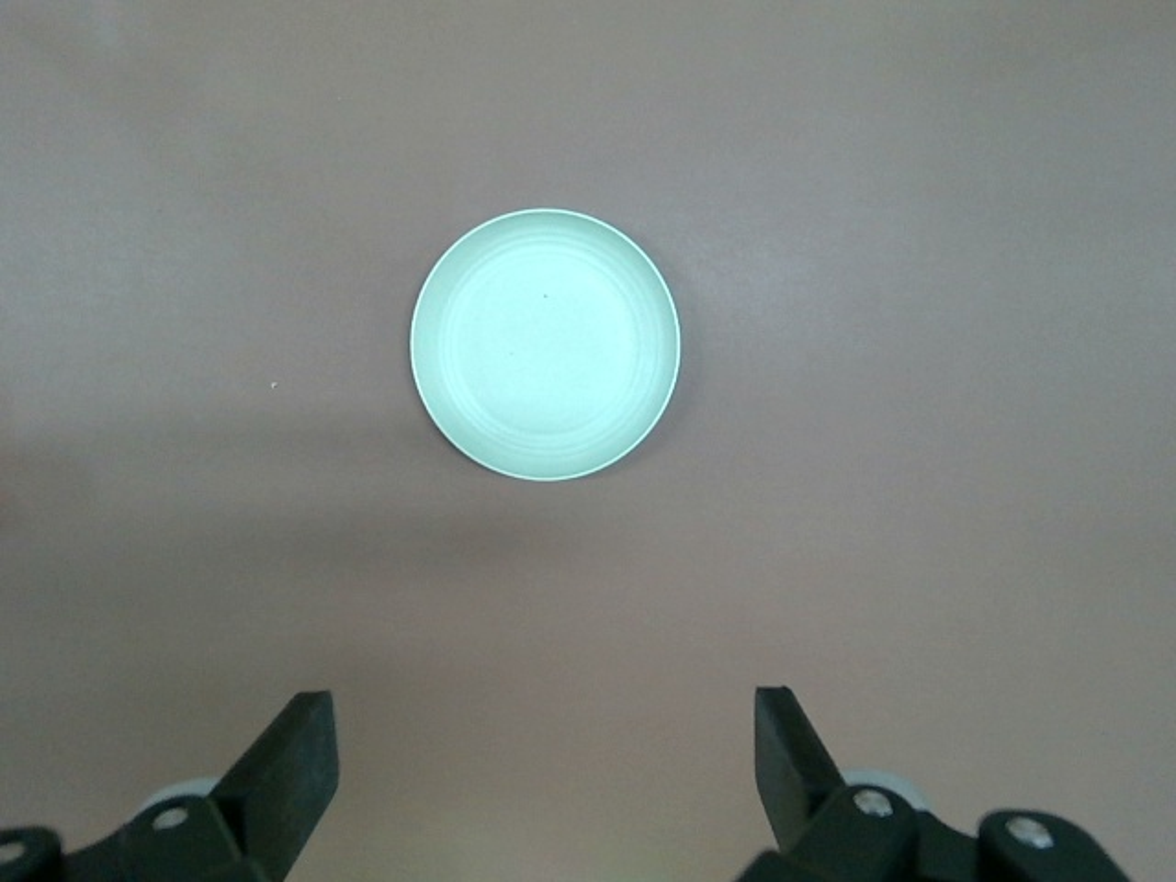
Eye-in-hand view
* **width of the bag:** Not in the image.
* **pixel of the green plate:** (546, 346)
